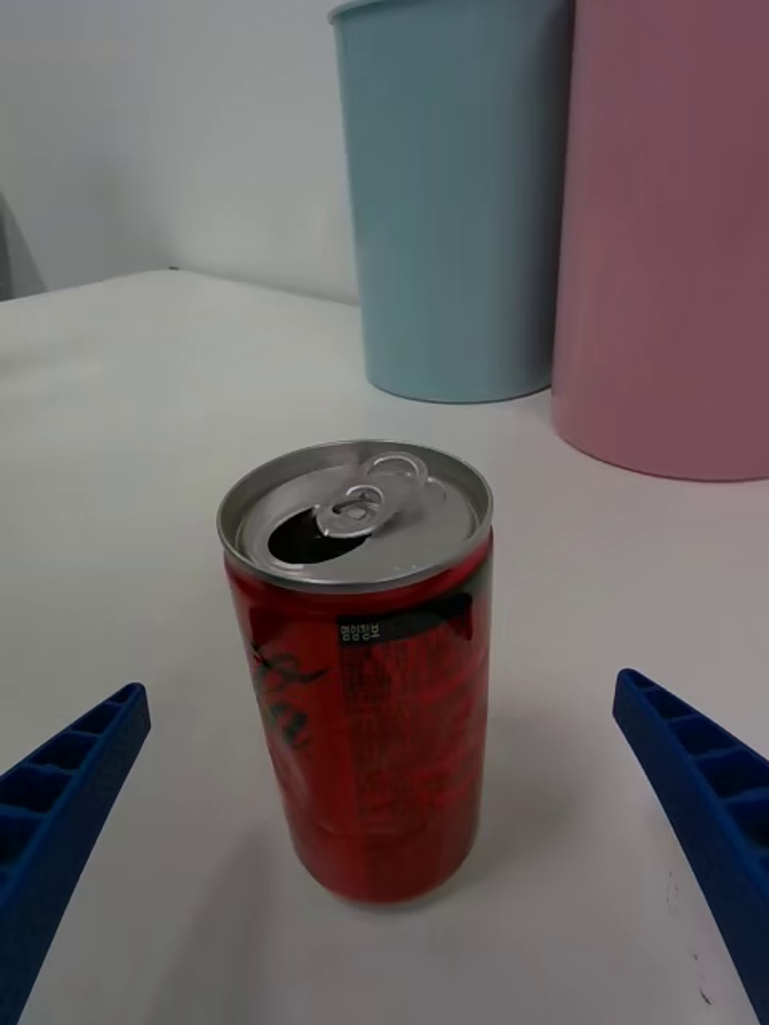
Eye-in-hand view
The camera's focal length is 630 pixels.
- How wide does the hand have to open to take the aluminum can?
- 0.049 metres
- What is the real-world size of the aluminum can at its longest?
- 0.109 metres
